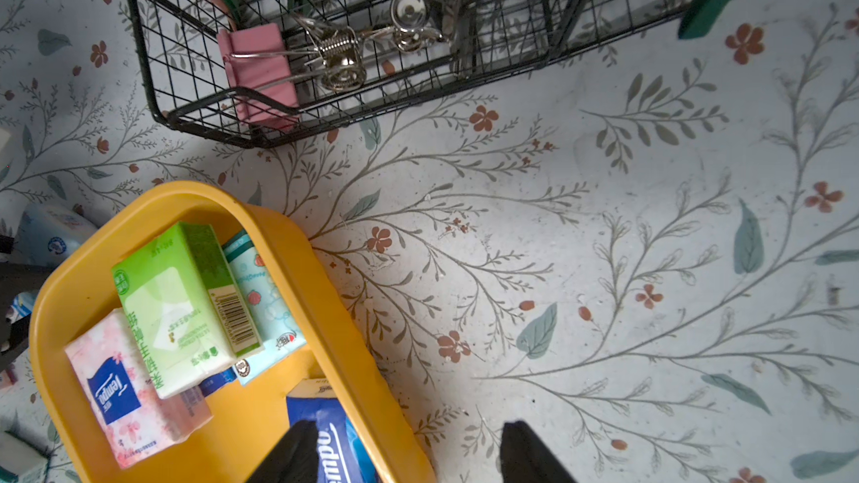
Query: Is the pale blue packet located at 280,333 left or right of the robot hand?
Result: Relative to my fingers, the pale blue packet located at 280,333 is on my left.
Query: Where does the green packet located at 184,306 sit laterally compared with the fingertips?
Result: Laterally, the green packet located at 184,306 lies away from the gripper tips by 0.119 meters to the left.
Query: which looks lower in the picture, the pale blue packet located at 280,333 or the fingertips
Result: The fingertips are lower in the picture.
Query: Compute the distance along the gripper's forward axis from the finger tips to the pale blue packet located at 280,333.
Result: Along the gripper's pointing direction, the pale blue packet located at 280,333 lies ahead of the fingertips by 0.093 meters.
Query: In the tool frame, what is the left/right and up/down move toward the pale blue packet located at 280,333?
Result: Aligning the claw with the pale blue packet located at 280,333 in gripper coordinates takes 0.080 meters to the left and 0.043 meters down.
